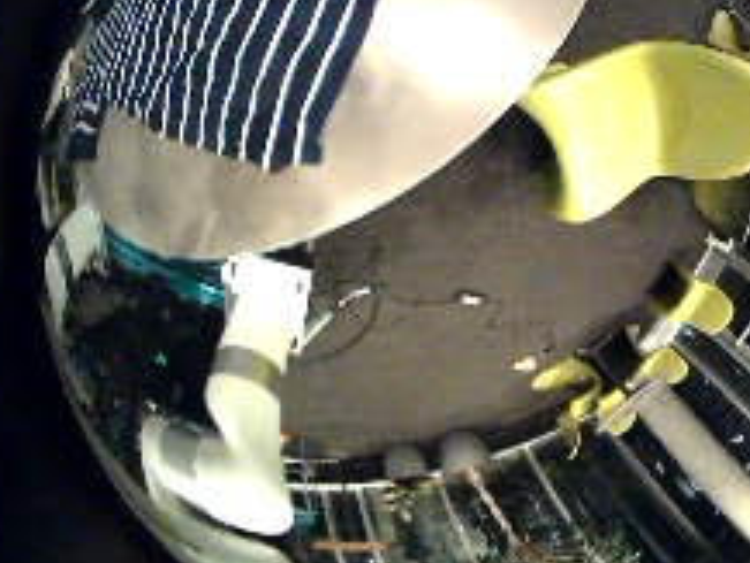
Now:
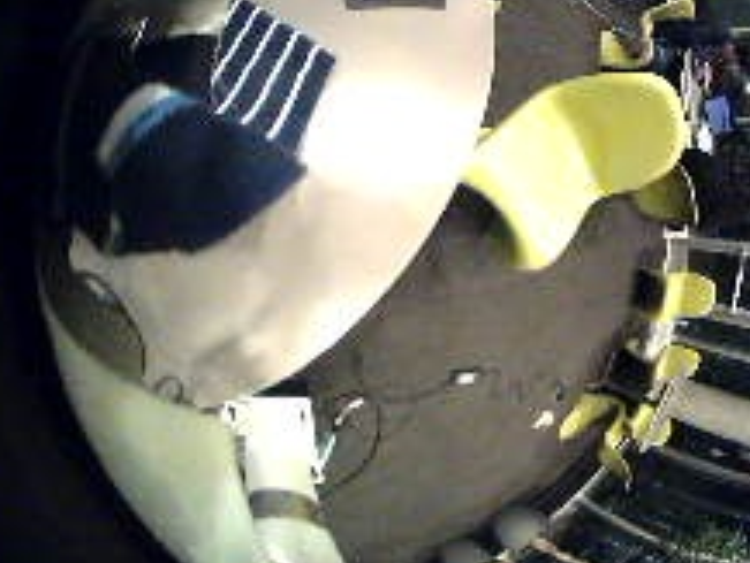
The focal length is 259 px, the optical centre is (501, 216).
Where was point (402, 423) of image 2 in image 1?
[396, 322]
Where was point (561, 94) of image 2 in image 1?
[656, 54]
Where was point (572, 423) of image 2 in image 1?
[547, 378]
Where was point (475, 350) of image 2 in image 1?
[487, 277]
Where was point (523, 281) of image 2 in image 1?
[555, 229]
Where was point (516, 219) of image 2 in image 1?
[569, 164]
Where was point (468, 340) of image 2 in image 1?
[484, 265]
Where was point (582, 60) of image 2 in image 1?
[689, 30]
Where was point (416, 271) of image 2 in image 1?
[455, 182]
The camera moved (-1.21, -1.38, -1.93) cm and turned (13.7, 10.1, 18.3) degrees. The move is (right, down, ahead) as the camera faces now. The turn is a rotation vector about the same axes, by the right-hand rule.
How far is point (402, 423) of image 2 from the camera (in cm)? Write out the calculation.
In image 1: (396, 322)
Lens distortion: too large to triangulate
Estimated depth: about 102.1 cm
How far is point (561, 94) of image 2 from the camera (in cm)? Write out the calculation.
In image 1: (656, 54)
Lens distortion: too large to triangulate
Estimated depth: about 79.5 cm
